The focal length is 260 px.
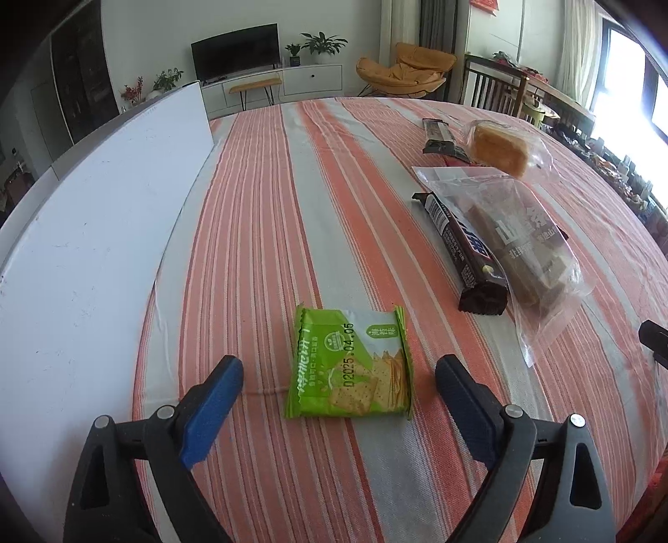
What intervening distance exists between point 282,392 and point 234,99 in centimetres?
273.3

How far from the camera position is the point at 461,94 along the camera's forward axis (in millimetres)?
1637

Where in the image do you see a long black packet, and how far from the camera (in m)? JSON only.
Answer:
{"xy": [436, 135], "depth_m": 0.243}

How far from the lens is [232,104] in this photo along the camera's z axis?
188.3 cm

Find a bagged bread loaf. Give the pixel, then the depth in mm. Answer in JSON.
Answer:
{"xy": [500, 145], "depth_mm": 204}

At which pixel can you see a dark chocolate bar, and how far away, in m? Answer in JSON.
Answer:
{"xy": [467, 250], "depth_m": 0.136}

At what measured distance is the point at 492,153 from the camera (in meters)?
0.21

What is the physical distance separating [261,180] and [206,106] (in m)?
2.62

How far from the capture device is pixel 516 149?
19.7 cm

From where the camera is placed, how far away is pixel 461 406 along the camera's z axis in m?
0.08

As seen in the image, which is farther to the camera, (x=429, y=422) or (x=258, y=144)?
(x=258, y=144)

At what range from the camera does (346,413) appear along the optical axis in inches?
3.81

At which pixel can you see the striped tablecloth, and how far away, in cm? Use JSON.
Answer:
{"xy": [258, 217], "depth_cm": 18.2}

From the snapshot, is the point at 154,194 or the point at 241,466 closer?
the point at 241,466

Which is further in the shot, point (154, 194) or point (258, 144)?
point (258, 144)

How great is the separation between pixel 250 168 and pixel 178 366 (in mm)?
200

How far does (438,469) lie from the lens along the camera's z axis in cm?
8.6

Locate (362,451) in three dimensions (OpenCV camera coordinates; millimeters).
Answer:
(11, 70, 93)

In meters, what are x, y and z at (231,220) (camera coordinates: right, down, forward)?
(-0.082, -0.051, 0.182)

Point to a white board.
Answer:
[95,209]

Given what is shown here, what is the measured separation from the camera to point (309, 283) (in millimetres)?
145

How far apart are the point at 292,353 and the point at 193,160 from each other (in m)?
0.23

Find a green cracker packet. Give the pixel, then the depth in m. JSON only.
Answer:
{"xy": [349, 363], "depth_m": 0.106}
